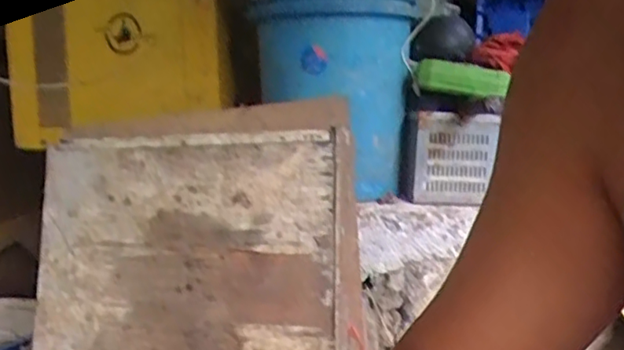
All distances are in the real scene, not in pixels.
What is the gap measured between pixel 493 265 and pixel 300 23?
0.735 meters

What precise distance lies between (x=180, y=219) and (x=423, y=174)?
412mm

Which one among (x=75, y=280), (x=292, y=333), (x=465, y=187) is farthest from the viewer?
(x=465, y=187)

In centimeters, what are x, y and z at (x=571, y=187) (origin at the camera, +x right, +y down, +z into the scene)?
(11.3, 0.6, 26.0)

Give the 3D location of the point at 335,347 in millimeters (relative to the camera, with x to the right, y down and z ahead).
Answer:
(33, 236, 812)

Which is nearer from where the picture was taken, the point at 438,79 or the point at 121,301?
the point at 121,301

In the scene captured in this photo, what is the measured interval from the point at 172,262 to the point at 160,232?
50 millimetres

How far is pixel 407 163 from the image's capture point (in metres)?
1.070

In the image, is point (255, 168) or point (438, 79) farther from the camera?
point (438, 79)

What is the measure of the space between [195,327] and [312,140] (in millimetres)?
322

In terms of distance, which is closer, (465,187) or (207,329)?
(207,329)

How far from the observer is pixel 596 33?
0.800ft

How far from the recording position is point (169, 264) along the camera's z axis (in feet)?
2.920

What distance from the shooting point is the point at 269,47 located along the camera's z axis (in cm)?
108.2

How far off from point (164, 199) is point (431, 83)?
1.569 ft

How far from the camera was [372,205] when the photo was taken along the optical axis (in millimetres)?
990

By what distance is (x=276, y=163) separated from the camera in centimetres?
87.8

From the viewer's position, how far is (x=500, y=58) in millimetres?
1088

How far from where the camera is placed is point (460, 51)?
50.74 inches

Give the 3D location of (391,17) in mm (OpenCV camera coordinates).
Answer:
(134, -266, 1001)

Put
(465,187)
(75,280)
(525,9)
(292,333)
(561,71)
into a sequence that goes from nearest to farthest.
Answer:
1. (561,71)
2. (292,333)
3. (75,280)
4. (465,187)
5. (525,9)

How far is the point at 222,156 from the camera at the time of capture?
88.7 centimetres

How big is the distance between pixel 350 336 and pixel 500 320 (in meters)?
0.580
